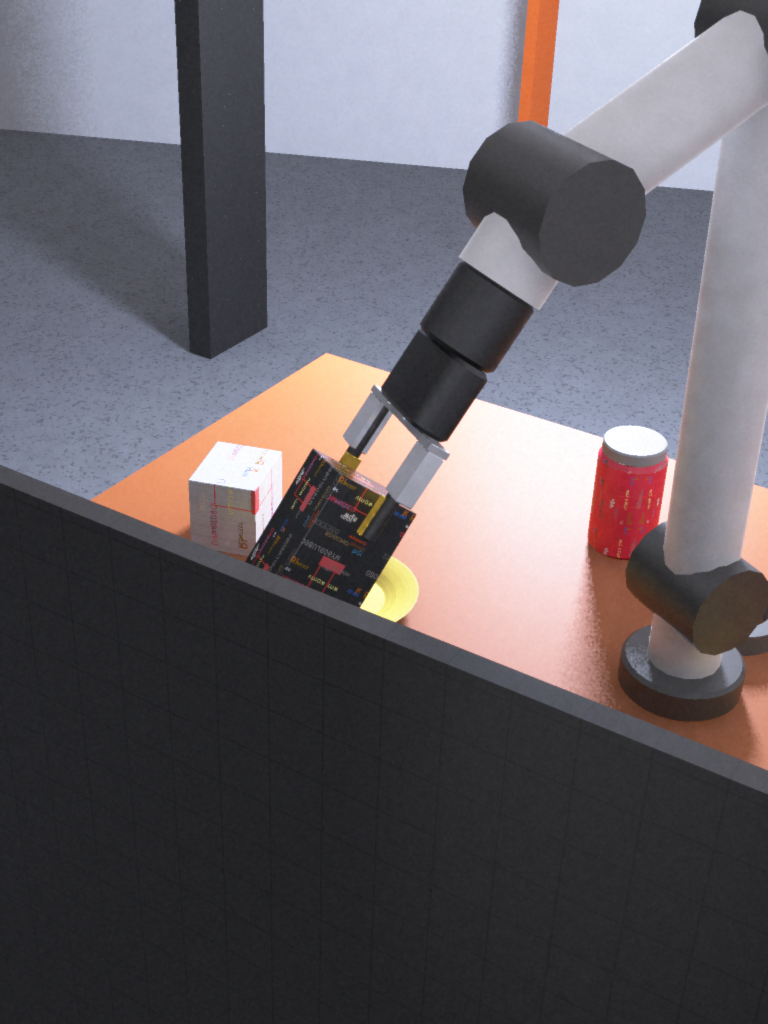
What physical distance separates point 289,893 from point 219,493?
0.535 metres

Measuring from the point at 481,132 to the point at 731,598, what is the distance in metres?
3.829

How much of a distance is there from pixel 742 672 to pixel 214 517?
0.586m

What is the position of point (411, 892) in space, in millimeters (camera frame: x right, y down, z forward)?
(20, 280, 1035)

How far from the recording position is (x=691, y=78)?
3.311 feet

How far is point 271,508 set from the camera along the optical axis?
159.0 centimetres

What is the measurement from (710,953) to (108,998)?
686 millimetres

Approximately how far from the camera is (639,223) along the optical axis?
1007 mm

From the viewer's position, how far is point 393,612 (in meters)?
1.463

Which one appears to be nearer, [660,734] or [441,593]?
[660,734]

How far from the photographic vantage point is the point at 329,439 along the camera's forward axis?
1800 millimetres

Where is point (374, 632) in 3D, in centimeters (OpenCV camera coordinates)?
(-0.6, 8.1, 93.8)

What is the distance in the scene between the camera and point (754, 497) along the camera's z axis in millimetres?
1711

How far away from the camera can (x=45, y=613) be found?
1.131 metres

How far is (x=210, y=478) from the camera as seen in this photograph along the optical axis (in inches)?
60.49

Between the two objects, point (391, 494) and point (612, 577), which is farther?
point (612, 577)

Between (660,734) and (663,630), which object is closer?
(660,734)
